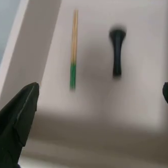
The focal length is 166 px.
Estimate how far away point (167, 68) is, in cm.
41.8
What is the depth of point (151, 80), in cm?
42.1
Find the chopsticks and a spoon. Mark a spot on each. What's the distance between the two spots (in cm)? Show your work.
Chopsticks: pixel (74, 50), depth ≈ 46.3 cm
Spoon: pixel (117, 50), depth ≈ 44.4 cm
Difference across the image ≈ 11.7 cm
Depth difference = 46.3 − 44.4 = 1.9 cm
Straight-line distance = √(difference across the image² + depth difference²) = √(11.7² + 1.9²) = 11.9 cm
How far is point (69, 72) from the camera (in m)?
0.451
